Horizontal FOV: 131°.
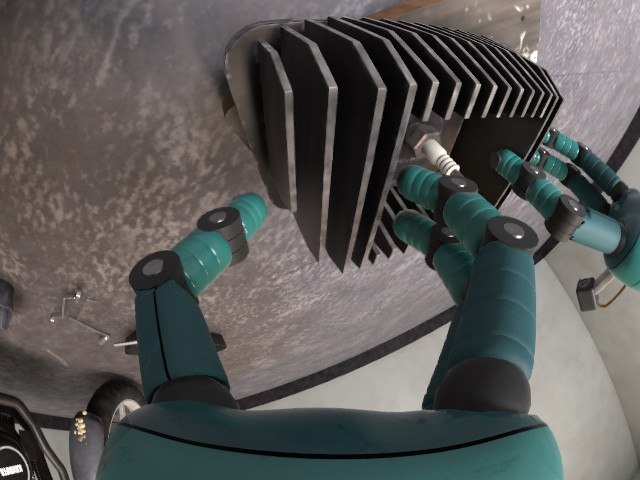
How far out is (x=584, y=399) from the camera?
1.29 meters

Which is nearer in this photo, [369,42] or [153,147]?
[369,42]

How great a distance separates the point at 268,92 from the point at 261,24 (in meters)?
0.04

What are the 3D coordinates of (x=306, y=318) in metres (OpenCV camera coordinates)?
(-0.041, 0.240, 0.831)

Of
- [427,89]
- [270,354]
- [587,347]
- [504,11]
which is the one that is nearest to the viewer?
[427,89]

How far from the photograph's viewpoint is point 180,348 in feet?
0.18

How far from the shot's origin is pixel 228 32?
0.624ft

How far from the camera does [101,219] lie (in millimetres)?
280

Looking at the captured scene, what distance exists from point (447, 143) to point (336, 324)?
2.993ft

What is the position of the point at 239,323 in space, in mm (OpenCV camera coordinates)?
(-208, 215, 680)

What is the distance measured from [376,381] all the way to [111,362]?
1.70 metres

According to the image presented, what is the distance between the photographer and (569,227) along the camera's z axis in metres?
0.11

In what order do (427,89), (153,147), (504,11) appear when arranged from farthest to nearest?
1. (153,147)
2. (504,11)
3. (427,89)

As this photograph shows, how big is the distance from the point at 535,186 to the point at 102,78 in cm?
34.2

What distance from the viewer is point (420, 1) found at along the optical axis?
126 mm

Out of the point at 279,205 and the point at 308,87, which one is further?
the point at 279,205

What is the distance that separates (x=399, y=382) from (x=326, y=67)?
2.08 metres

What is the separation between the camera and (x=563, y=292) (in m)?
1.81

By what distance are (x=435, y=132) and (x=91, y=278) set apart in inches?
19.63

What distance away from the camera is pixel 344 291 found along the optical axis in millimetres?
767

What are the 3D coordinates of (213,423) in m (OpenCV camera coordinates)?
(-0.016, 0.028, 0.034)

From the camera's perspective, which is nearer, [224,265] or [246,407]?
[224,265]

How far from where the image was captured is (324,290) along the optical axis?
70.7 cm
